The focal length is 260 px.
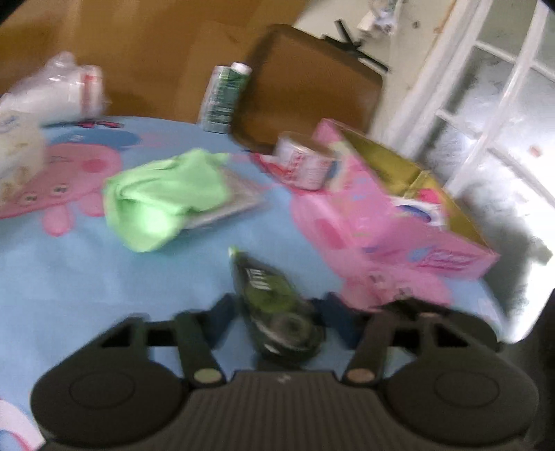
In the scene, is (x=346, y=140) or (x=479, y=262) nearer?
(x=479, y=262)

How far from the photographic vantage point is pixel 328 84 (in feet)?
1.575

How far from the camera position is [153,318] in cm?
13.5

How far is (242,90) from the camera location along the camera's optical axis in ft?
1.422

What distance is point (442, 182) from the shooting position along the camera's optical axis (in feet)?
1.938

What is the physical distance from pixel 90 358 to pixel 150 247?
0.365ft

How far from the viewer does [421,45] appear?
490mm

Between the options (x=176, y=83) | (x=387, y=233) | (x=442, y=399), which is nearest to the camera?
(x=442, y=399)

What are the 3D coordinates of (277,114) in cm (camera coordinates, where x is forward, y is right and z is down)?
(49.1, -1.4, -25.6)

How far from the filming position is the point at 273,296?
15.5 centimetres

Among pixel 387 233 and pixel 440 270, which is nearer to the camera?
pixel 387 233

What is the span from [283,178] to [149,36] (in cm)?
35.3

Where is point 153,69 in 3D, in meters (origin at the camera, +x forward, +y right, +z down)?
(0.344, -0.232, -0.300)

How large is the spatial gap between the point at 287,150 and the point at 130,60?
33.5 centimetres

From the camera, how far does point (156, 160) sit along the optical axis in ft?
0.858

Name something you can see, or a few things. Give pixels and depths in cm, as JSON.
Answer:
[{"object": "tape dispenser", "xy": [278, 305], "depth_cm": 15.2}, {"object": "pink box", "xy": [399, 236], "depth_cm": 26.0}, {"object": "green cloth", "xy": [163, 198], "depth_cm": 17.6}, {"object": "can", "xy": [305, 163], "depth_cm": 32.2}]

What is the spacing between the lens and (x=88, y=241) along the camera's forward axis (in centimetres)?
14.9

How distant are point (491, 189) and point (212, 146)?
1.956 ft
